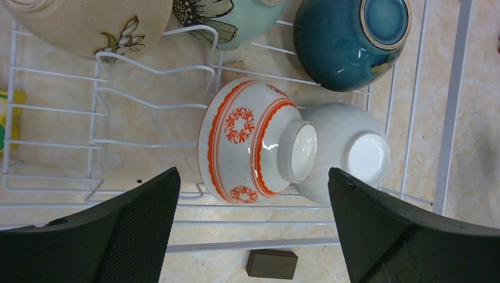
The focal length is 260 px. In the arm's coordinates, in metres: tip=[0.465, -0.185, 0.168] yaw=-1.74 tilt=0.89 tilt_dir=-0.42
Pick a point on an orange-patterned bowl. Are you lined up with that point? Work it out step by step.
Orange-patterned bowl: pixel (242, 141)
Where the gripper would land if lowered straight down: (240, 167)
Gap right in the picture ≈ 0.001 m
Gap up in the picture ≈ 0.019 m
Picture right, in the arm's axes = (cos(yaw), sin(yaw)) = (cos(-1.74), sin(-1.74)) = (-0.168, -0.986)
Picture up, in the arm's axes = (-sin(yaw), cos(yaw)) = (0.986, -0.168)
Move = gap right × picture right + gap up × picture up = 0.001 × (-0.168, -0.986) + 0.019 × (0.986, -0.168) = (0.019, -0.004) m
New position = tip + move = (0.465, -0.185) + (0.019, -0.004) = (0.484, -0.189) m
Length of the move = √(0.019² + (-0.004)²) = 0.019 m
Lined up (within 0.02 m)? 0.019 < 0.02, so yes
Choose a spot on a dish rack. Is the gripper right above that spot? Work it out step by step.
Dish rack: pixel (451, 88)
Where the gripper would land if lowered straight down: (240, 167)
Gap right in the picture ≈ 0.207 m
Gap up in the picture ≈ 0.069 m
Picture right, in the arm's axes = (cos(yaw), sin(yaw)) = (cos(-1.74), sin(-1.74)) = (-0.168, -0.986)
Picture up, in the arm's axes = (-sin(yaw), cos(yaw)) = (0.986, -0.168)
Move = gap right × picture right + gap up × picture up = 0.207 × (-0.168, -0.986) + 0.069 × (0.986, -0.168) = (0.033, -0.216) m
New position = tip + move = (0.465, -0.185) + (0.033, -0.216) = (0.498, -0.401) m
Length of the move = √(0.033² + (-0.216)²) = 0.219 m
Lined up (within 0.02 m)? 0.219 ≥ 0.02, so no
